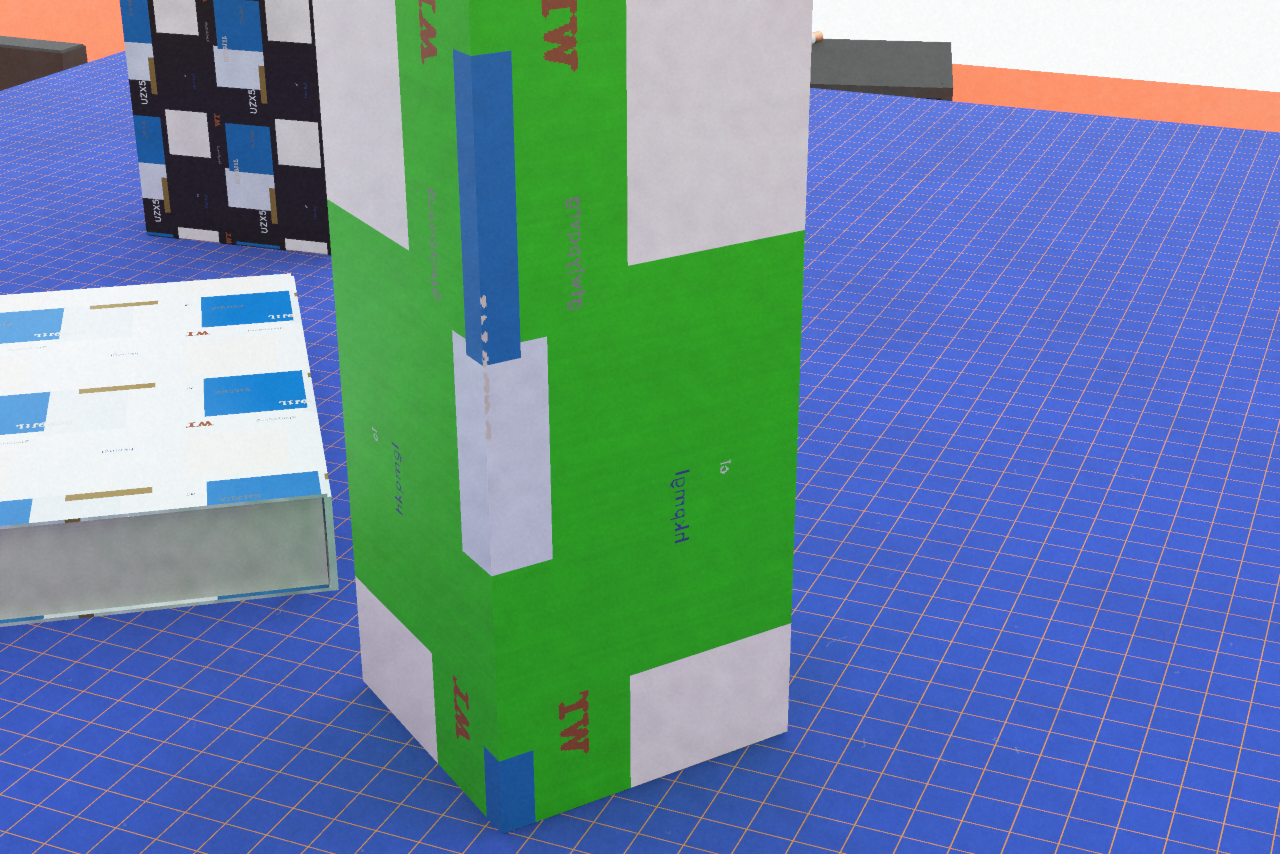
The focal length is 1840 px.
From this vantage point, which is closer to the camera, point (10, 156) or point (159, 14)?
point (159, 14)

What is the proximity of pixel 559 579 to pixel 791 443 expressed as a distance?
0.061 metres

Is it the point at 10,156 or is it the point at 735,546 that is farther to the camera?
the point at 10,156

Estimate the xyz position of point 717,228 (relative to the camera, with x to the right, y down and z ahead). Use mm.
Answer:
(16, -40, 374)

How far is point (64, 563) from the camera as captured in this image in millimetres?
483

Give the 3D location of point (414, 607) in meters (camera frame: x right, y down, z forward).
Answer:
(-0.051, 0.041, 0.416)

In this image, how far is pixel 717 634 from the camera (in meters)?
0.413

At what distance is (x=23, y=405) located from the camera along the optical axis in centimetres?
54.4

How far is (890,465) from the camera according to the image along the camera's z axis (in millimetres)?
573

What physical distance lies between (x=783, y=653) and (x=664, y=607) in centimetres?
3.9

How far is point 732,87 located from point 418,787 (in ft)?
0.564

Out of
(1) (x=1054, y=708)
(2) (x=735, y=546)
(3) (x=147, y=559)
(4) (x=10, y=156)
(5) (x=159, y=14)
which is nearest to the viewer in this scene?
(2) (x=735, y=546)

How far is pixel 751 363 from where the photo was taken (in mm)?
391

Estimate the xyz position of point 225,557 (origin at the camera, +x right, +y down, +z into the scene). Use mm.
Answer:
(-111, 35, 492)

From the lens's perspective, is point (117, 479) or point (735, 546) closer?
point (735, 546)

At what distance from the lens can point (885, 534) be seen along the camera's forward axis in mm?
530

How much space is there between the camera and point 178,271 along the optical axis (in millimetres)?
743

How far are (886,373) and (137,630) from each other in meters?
0.279

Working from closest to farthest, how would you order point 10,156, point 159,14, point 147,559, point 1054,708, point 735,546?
point 735,546
point 1054,708
point 147,559
point 159,14
point 10,156

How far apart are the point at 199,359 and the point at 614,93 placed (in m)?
0.266

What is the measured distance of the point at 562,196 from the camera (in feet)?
1.154

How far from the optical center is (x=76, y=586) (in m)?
0.486

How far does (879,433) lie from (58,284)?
34.0cm
